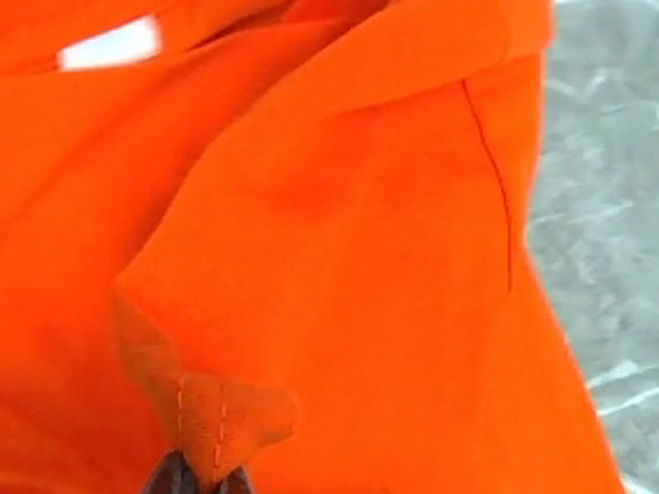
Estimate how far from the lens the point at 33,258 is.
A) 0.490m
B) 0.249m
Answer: B
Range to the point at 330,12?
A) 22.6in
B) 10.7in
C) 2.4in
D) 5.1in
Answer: B
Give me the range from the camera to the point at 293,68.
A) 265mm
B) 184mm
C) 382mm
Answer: A
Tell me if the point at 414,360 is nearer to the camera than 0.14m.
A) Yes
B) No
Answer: B
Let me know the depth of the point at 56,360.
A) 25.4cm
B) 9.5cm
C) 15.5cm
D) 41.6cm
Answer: A
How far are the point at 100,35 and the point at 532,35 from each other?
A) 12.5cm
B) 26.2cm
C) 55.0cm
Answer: A
